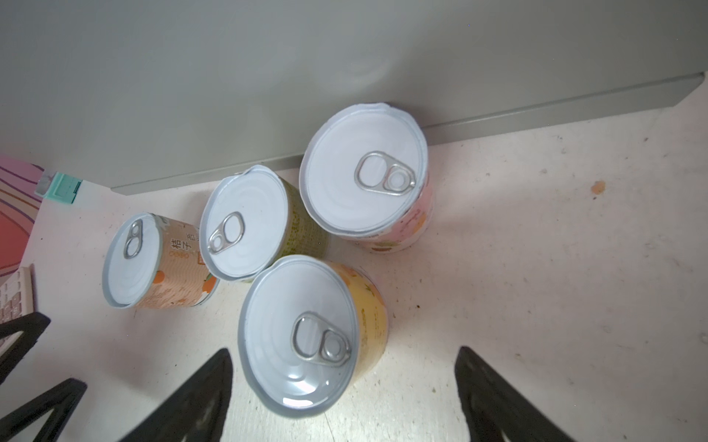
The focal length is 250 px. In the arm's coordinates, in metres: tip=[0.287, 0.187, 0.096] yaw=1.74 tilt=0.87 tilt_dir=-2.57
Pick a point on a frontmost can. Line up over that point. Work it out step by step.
Frontmost can: pixel (313, 321)
Spot straight below the gripper: (361, 350)
Error right in the image ≈ -0.024 m
Error up in the image ≈ 0.011 m
Image right, in the arm's axes = (cos(yaw), sin(yaw)) = (cos(1.74), sin(1.74)) = (-0.168, 0.986)
Image up, in the arm's axes = (-sin(yaw), cos(yaw)) = (-0.986, -0.168)
Move = error right · image right + error up · image up = -0.024 · (-0.168, 0.986) + 0.011 · (-0.986, -0.168) = (-0.007, -0.026) m
Goal = tip + move = (0.287, 0.187) + (-0.007, -0.026) = (0.280, 0.161) m
Length of the move = √((-0.007)² + (-0.026)²) = 0.027 m
Lined up to begin with (within 0.02 m)? 0.027 ≥ 0.02, so no
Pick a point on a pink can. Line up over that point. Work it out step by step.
Pink can: pixel (365, 183)
Spot straight below the gripper: (361, 350)
Error right in the image ≈ 0.006 m
Error up in the image ≈ 0.078 m
Image right, in the arm's axes = (cos(yaw), sin(yaw)) = (cos(1.74), sin(1.74)) = (-0.168, 0.986)
Image up, in the arm's axes = (-sin(yaw), cos(yaw)) = (-0.986, -0.168)
Move = error right · image right + error up · image up = 0.006 · (-0.168, 0.986) + 0.078 · (-0.986, -0.168) = (-0.078, -0.007) m
Goal = tip + move = (0.287, 0.187) + (-0.078, -0.007) = (0.209, 0.180) m
Length of the move = √((-0.078)² + (-0.007)²) = 0.078 m
Lined up to begin with (within 0.02 m)? 0.078 ≥ 0.02, so no
